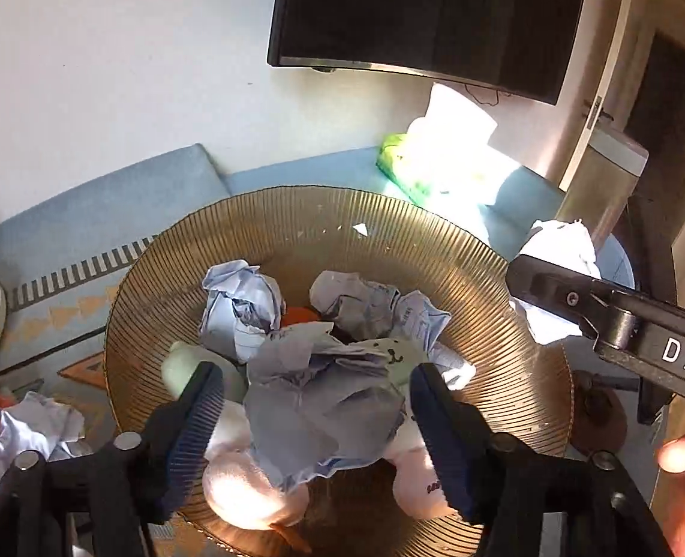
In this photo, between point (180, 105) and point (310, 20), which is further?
point (180, 105)

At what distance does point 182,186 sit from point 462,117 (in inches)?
13.91

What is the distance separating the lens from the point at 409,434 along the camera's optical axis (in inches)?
6.54

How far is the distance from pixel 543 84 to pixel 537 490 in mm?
960

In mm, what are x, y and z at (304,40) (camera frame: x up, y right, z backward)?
(208, -29, -274)

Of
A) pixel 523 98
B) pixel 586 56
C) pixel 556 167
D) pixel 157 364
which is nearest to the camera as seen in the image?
pixel 157 364

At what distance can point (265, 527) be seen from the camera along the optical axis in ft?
0.390

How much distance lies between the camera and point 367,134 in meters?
0.564

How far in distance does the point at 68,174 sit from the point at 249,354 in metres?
0.273

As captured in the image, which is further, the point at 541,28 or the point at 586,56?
the point at 586,56

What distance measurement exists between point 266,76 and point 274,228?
0.228 metres

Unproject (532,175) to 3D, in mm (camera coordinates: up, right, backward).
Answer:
(142, 271, -457)

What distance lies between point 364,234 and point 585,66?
1764mm

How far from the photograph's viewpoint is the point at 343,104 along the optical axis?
0.489m

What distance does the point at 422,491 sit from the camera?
0.486 ft

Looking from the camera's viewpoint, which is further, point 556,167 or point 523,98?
point 556,167

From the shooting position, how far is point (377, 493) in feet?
0.573

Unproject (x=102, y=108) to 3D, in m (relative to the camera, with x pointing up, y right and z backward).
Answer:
(0.163, -0.226, -0.271)

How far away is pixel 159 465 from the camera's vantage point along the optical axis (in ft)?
0.217

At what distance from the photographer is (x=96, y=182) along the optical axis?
30.7 centimetres

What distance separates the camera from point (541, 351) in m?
0.216

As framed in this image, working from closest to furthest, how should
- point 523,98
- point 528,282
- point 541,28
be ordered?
point 528,282 < point 541,28 < point 523,98

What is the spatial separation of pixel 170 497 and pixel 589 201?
0.422 m
